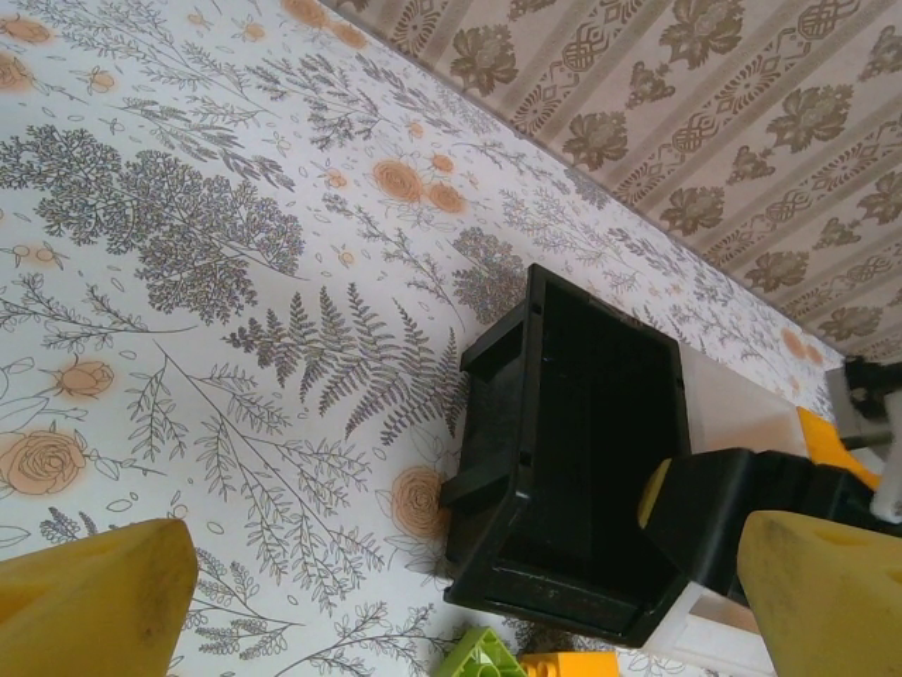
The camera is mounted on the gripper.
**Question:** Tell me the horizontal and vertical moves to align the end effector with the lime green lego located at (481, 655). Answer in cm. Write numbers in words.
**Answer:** Right by one centimetre; down by eighteen centimetres.

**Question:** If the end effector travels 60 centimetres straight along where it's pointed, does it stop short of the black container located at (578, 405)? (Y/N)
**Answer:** N.

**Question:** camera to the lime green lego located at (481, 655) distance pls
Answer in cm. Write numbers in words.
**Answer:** Twenty-six centimetres.

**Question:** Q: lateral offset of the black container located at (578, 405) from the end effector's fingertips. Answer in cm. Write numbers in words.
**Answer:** Right by nine centimetres.

